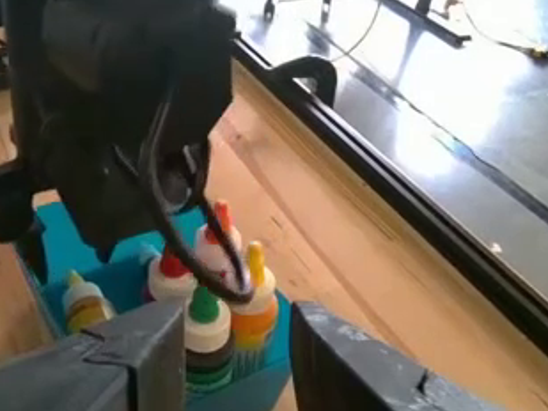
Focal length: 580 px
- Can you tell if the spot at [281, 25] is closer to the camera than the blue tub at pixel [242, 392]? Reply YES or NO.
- NO.
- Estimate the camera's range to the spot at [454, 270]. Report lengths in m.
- 0.478 m.
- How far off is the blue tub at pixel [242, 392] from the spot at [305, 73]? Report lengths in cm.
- 44.4 cm.
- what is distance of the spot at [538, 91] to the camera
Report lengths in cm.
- 273.7 cm.
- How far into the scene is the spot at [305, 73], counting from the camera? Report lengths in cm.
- 67.2 cm.
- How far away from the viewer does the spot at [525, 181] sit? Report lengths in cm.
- 216.8 cm.
